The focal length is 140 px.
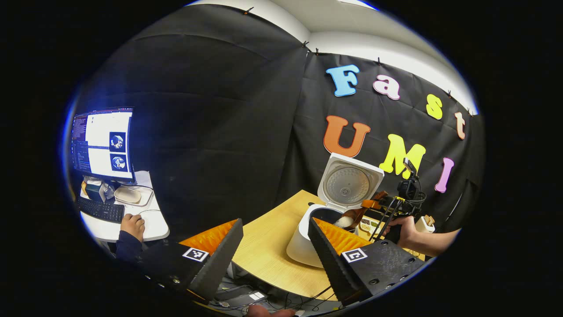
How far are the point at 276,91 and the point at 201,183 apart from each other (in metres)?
0.745

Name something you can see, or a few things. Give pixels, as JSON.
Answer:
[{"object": "rice cooker", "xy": [308, 240]}]

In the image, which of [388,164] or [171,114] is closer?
[171,114]

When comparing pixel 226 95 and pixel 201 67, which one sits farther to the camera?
pixel 226 95

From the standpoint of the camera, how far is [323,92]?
2.877 feet

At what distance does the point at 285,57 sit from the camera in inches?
28.02

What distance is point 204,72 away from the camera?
0.456m

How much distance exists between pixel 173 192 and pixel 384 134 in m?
1.297

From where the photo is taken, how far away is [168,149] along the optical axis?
488 millimetres

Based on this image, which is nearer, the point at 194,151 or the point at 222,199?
the point at 194,151

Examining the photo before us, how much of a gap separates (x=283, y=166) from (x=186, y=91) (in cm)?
83.9

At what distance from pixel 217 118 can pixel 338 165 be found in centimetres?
58.8

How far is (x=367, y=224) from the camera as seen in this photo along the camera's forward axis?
596 mm

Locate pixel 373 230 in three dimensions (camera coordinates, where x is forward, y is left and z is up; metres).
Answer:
(0.531, -0.493, -0.423)

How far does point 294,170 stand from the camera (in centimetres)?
102.4

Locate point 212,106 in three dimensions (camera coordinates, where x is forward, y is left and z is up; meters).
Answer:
(0.568, 0.319, 0.286)

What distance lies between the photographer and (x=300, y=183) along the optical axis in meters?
1.020

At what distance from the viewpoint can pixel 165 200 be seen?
20.50 inches
